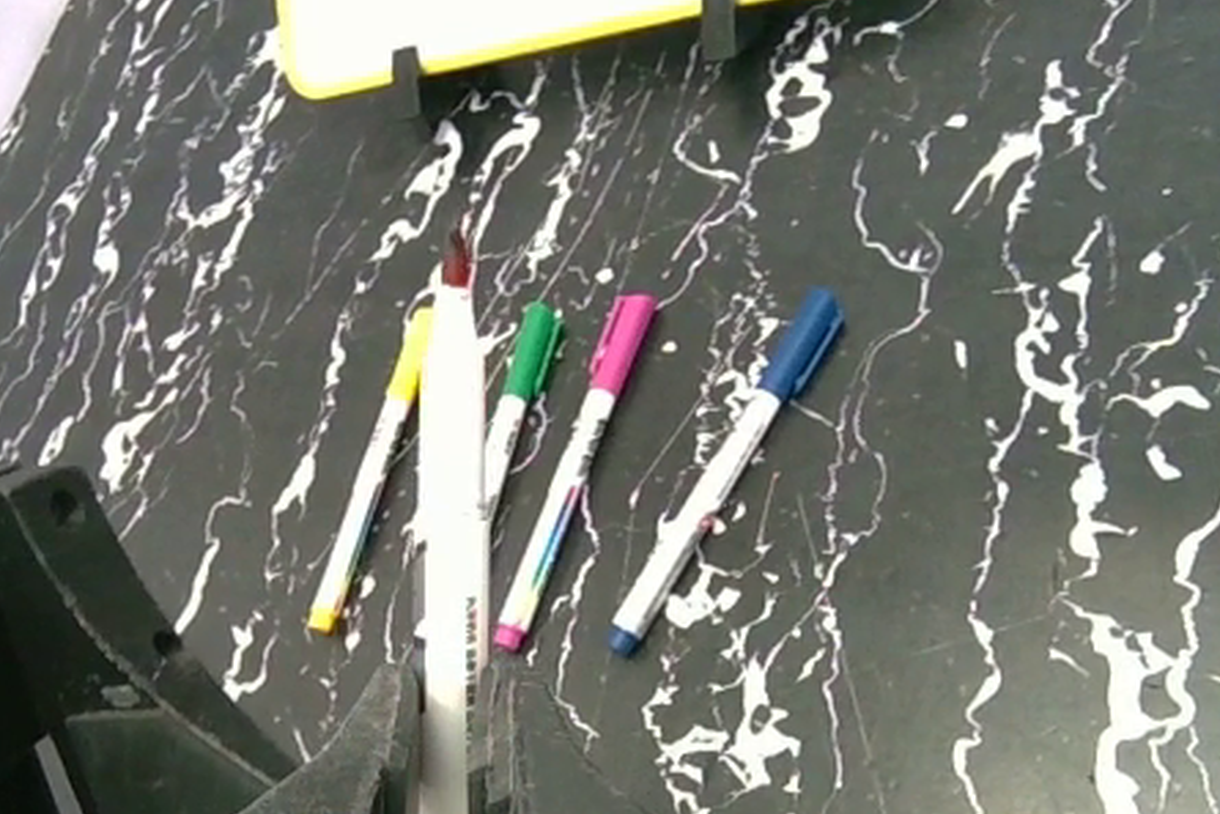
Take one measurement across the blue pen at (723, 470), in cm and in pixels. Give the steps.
Real size ≈ 13.7 cm
Edges: (611, 646), (832, 299)
Apparent size = √((832 − 611)² + (646 − 299)²) = 411 px
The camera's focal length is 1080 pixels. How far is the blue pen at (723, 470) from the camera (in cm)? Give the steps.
Distance = focal length × real size / apparent size = 1080 × 13.7 / 411 = 36.0 cm
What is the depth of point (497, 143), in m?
0.483
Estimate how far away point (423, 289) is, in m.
0.470
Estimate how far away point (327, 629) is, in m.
0.415
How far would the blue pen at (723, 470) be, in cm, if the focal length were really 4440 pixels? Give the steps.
Distance = focal length × real size / apparent size = 4440 × 13.7 / 411 = 148.0 cm
